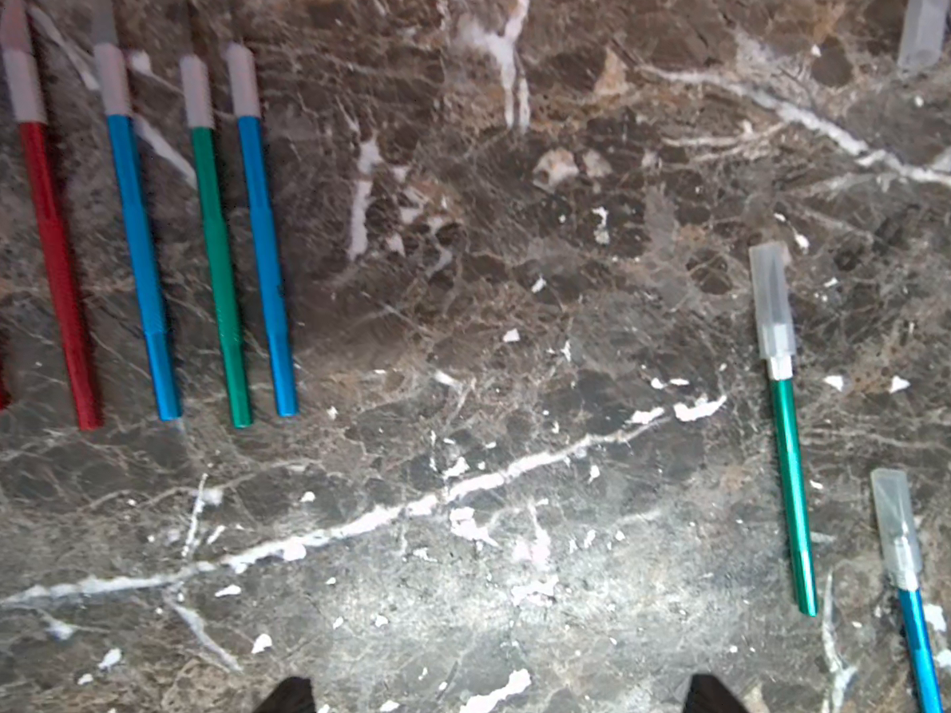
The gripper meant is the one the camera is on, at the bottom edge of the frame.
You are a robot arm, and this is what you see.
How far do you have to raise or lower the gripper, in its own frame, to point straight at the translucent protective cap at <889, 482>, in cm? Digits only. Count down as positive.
3.6
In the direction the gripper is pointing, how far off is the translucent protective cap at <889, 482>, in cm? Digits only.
11.5
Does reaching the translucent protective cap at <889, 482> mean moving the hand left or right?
right
